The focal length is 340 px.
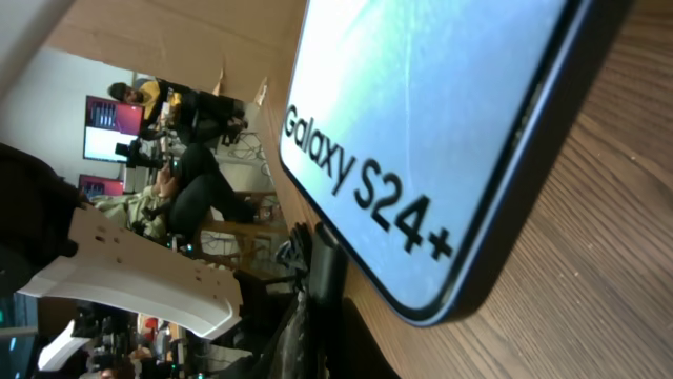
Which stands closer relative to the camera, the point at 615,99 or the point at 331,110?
the point at 331,110

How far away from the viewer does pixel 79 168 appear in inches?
121.11

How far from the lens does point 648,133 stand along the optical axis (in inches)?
8.64

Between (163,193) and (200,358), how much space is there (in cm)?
95.9

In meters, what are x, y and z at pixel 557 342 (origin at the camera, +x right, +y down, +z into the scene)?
(0.164, 0.113, 0.247)

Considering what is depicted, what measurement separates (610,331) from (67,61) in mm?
3875

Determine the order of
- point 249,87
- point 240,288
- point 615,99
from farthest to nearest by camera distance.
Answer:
point 249,87
point 240,288
point 615,99

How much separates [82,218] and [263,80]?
617mm

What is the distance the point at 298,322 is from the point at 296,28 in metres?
0.752

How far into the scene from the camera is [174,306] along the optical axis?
0.347m

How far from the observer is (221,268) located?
405 mm

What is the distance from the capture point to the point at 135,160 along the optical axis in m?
2.493

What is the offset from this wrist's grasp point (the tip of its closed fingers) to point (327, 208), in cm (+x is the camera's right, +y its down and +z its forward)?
(-0.1, -3.0, -2.1)

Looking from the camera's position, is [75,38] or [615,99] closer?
[615,99]

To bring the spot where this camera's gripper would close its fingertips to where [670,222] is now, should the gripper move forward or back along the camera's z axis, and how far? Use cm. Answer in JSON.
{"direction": "forward", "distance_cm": 11.2}

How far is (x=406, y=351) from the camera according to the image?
36.5cm

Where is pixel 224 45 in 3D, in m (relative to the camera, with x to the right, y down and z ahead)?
(-0.243, -0.316, 0.756)

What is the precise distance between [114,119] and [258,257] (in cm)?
181.9

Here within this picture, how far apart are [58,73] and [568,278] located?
3.858m

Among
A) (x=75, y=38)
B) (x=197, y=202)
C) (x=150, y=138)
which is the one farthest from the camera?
(x=150, y=138)

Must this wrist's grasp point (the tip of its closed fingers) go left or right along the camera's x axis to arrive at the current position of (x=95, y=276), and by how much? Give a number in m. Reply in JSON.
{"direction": "left", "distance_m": 0.199}

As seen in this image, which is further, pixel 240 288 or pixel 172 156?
pixel 172 156

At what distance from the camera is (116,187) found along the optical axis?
2992mm

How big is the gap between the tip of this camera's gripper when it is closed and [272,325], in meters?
0.376

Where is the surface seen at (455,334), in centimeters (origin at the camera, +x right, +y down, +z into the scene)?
(11.4, 13.7, 31.8)

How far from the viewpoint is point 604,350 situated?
22.5 centimetres

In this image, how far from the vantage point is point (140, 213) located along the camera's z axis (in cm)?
185.9
